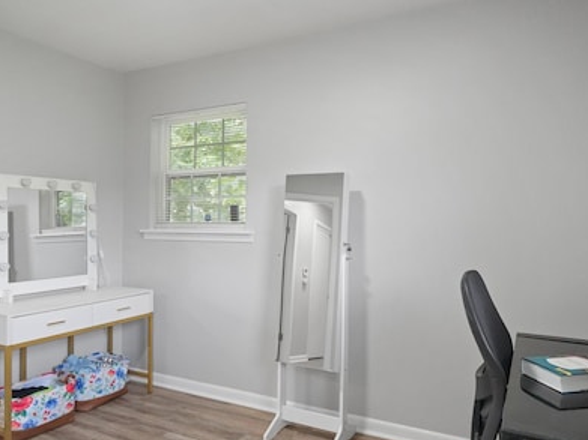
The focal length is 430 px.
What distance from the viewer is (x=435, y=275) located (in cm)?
242

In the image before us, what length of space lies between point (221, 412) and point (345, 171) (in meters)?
1.82

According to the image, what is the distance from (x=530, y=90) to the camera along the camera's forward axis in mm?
2223

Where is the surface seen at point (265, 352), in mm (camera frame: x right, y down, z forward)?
(-192, 915, 2996)

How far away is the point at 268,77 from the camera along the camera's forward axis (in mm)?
3001

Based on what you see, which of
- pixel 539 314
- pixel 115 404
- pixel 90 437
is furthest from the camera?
pixel 115 404

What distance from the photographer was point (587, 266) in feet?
6.83

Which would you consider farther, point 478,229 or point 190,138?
point 190,138

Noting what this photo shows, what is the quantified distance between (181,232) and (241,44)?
1.45 m

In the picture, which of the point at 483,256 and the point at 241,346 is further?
the point at 241,346

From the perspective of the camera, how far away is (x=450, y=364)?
93.4 inches

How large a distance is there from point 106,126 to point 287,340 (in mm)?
2306

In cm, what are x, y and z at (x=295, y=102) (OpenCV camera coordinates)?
(2, -78, 290)

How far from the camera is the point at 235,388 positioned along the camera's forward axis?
3.10 meters

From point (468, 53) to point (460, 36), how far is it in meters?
0.11

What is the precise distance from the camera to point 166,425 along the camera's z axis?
2.75 m

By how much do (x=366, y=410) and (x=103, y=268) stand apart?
2310 mm

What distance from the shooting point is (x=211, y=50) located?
10.4 ft

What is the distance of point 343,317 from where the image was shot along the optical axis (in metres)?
2.47

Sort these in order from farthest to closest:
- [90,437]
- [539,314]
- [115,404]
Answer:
[115,404], [90,437], [539,314]

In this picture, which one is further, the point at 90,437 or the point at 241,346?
the point at 241,346

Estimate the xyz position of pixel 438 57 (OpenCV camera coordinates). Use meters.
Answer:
(0.83, -0.93, 2.45)

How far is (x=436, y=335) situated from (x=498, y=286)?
0.44 meters
